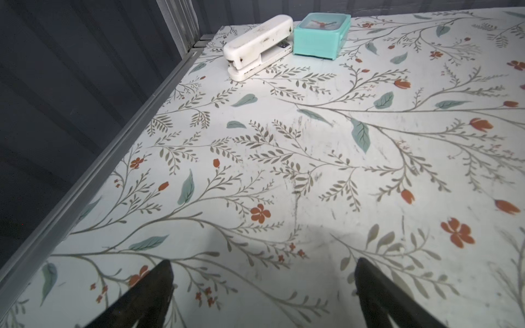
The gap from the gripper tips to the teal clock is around 250 mm.
